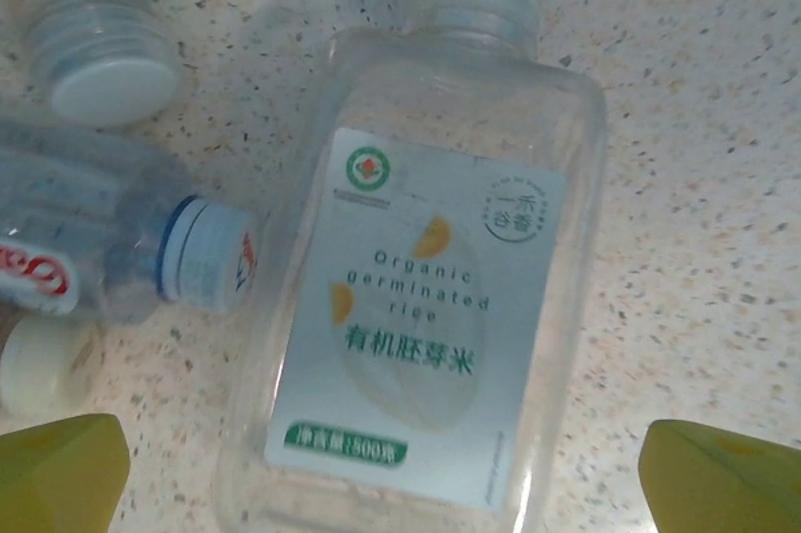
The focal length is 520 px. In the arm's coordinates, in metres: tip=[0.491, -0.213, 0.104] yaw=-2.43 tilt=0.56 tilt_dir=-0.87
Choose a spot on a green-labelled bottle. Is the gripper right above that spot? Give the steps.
Green-labelled bottle: pixel (81, 3)
Where the gripper would land: (381, 404)
Error right in the picture ≈ -0.083 m
Error up in the picture ≈ 0.107 m
Picture right, in the arm's axes = (cos(yaw), sin(yaw)) = (cos(-2.43), sin(-2.43)) = (-0.757, -0.653)
Picture up, in the arm's axes = (-sin(yaw), cos(yaw)) = (0.653, -0.757)
Move = error right × picture right + error up × picture up = -0.083 × (-0.757, -0.653) + 0.107 × (0.653, -0.757) = (0.133, -0.027) m
Goal = tip + move = (0.491, -0.213) + (0.133, -0.027) = (0.624, -0.240) m
Length of the move = √(0.133² + (-0.027)²) = 0.136 m
Lined up (within 0.02 m)? 0.136 ≥ 0.02, so no
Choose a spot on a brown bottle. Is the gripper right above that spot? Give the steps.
Brown bottle: pixel (8, 368)
Where the gripper would land: (381, 404)
Error right in the picture ≈ -0.108 m
Error up in the picture ≈ 0.006 m
Picture right, in the arm's axes = (cos(yaw), sin(yaw)) = (cos(-2.43), sin(-2.43)) = (-0.757, -0.653)
Picture up, in the arm's axes = (-sin(yaw), cos(yaw)) = (0.653, -0.757)
Move = error right × picture right + error up × picture up = -0.108 × (-0.757, -0.653) + 0.006 × (0.653, -0.757) = (0.086, 0.066) m
Goal = tip + move = (0.491, -0.213) + (0.086, 0.066) = (0.577, -0.147) m
Length of the move = √(0.086² + 0.066²) = 0.108 m
Lined up (within 0.02 m)? 0.108 ≥ 0.02, so no
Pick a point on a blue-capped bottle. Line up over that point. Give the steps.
Blue-capped bottle: pixel (121, 248)
Where the gripper would land: (381, 404)
Error right in the picture ≈ -0.069 m
Error up in the picture ≈ 0.040 m
Picture right, in the arm's axes = (cos(yaw), sin(yaw)) = (cos(-2.43), sin(-2.43)) = (-0.757, -0.653)
Picture up, in the arm's axes = (-sin(yaw), cos(yaw)) = (0.653, -0.757)
Move = error right × picture right + error up × picture up = -0.069 × (-0.757, -0.653) + 0.040 × (0.653, -0.757) = (0.078, 0.015) m
Goal = tip + move = (0.491, -0.213) + (0.078, 0.015) = (0.569, -0.198) m
Length of the move = √(0.078² + 0.015²) = 0.079 m
Lined up before the move (within 0.02 m)? 0.079 ≥ 0.02, so no
